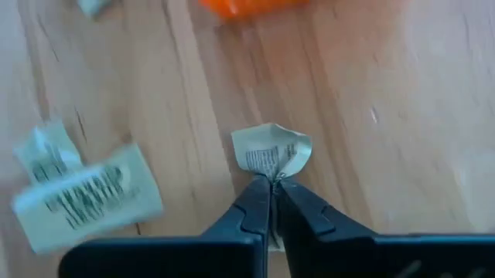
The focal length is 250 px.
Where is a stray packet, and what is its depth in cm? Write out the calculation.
Position in the image: (104, 198)
Edges: (24, 232), (152, 175)
Apparent span = √((152 - 24)² + (232 - 175)²) = 140 px
True span ≈ 6.4 cm
Distance from the camera = focal length · true span / apparent span = 250 · 6.4 / 140 = 11.4 cm
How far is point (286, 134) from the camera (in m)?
0.108
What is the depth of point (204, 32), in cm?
12.0
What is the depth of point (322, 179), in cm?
10.7
